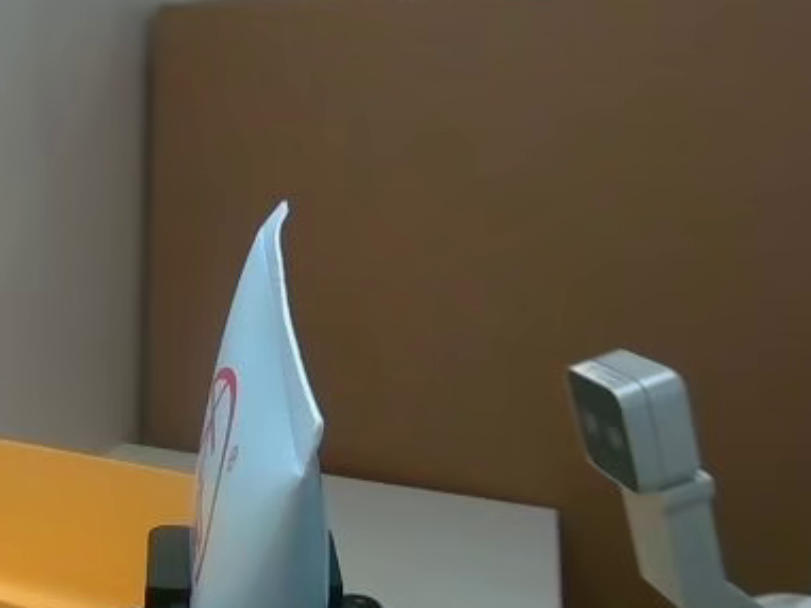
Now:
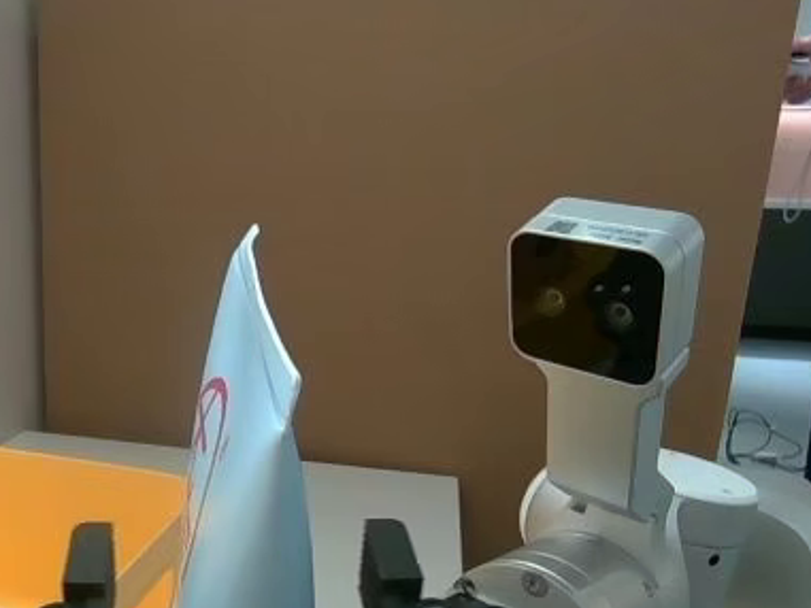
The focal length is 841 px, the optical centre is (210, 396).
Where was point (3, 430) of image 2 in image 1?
[105, 441]
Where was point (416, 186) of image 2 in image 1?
[523, 217]
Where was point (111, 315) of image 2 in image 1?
[212, 334]
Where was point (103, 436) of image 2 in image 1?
hidden
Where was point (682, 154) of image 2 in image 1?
[807, 191]
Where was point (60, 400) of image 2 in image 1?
[158, 415]
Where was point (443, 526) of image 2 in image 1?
[539, 567]
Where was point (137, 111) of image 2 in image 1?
[247, 138]
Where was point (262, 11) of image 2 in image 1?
[375, 43]
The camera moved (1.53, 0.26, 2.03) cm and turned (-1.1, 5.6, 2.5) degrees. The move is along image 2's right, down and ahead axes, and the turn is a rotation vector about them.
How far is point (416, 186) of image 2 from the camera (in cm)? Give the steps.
Match in image 1: (523, 217)
Lens distortion: small
Without the rotation = (523, 217) rotated by (1.1, -5.6, -2.5) degrees = (425, 194)
Disparity in x = 425 - 416 = 9 px, too small to triangulate
Depth ≈ 81.6 cm
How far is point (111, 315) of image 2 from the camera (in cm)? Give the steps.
Match in image 1: (212, 334)
Lens distortion: small
Without the rotation = (212, 334) rotated by (1.1, -5.6, -2.5) degrees = (126, 319)
Disparity in x = 126 - 111 = 15 px
Pixels from centre = 126 - 210 = -84 px
Depth = (focal length · move right - pixels from centre · move ahead) / disparity = (841 · 1.53 - (-84) · 2.03) / 15 = (1286.73 - (-170.52)) / 15 = 1457.25 / 15 = 97.2 cm
